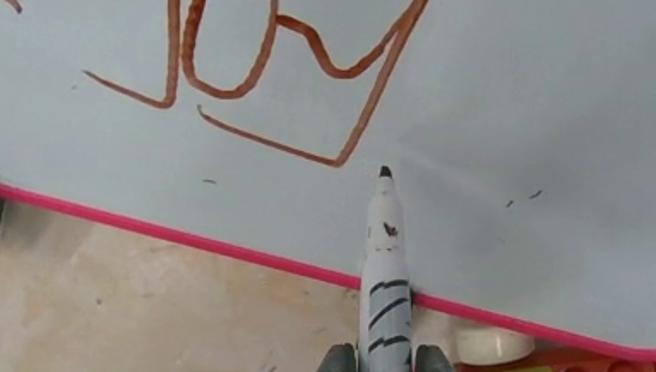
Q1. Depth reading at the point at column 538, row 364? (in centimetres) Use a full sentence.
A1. By my estimate, the point at column 538, row 364 is 23.9 centimetres from the camera.

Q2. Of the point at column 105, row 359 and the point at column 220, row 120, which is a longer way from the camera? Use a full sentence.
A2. Of the pair the point at column 105, row 359 and the point at column 220, row 120, the one farther out is the point at column 105, row 359.

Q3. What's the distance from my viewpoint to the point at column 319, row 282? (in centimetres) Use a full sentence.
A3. The point at column 319, row 282 has a depth from the camera of 27.5 centimetres.

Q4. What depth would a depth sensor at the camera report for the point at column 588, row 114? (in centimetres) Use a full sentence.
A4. Measured from the camera, the point at column 588, row 114 is 17.0 centimetres away.

